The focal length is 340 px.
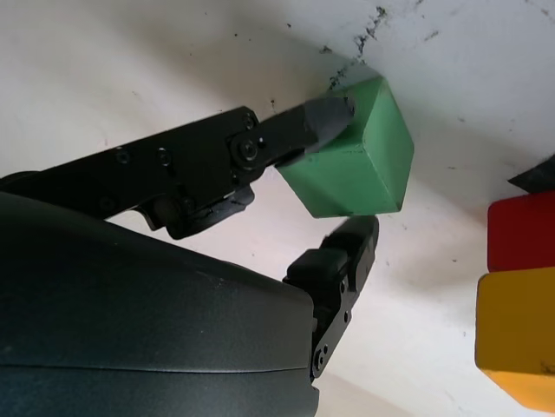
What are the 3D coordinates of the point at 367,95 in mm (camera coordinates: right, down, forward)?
(37, -51, 153)

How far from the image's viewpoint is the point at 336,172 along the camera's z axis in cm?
14.7

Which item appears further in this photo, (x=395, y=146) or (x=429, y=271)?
(x=429, y=271)

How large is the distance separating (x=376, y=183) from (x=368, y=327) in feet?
1.05

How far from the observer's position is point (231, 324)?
71 mm

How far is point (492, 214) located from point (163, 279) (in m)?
0.19

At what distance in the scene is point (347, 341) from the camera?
497 millimetres

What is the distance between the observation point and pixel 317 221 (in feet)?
0.92

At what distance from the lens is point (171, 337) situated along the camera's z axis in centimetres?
6.0

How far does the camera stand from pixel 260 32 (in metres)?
0.17

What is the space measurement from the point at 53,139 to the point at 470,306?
43.1 cm

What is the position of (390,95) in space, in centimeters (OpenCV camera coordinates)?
(5.0, -5.4, 16.1)

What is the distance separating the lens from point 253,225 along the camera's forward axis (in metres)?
0.33

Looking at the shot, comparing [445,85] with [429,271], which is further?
[429,271]

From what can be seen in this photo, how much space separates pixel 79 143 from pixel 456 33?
0.33m

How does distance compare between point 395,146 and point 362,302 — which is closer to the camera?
point 395,146

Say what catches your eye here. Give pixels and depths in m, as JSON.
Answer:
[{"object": "green block", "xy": [356, 161], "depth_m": 0.139}]

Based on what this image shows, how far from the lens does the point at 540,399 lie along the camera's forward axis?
14.1 centimetres
